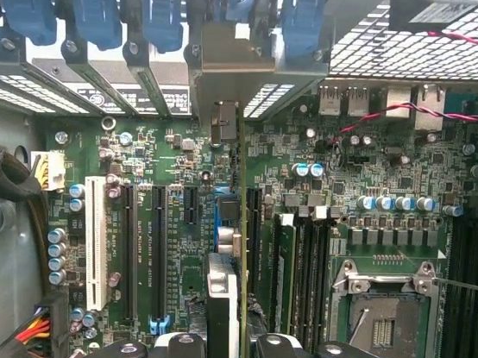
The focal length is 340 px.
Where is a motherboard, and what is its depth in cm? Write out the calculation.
Position in the image: (349, 211)
Endpoints: (49, 211), (450, 243)
Apparent size = √((450 - 49)² + (243 - 211)²) = 402 px
Physical size ≈ 27.4 cm
Depth = focal length × physical size / apparent size = 340 × 27.4 / 402 = 23.2 cm
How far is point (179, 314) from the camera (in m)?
0.23
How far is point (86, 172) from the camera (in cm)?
22.3
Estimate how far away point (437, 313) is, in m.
0.24
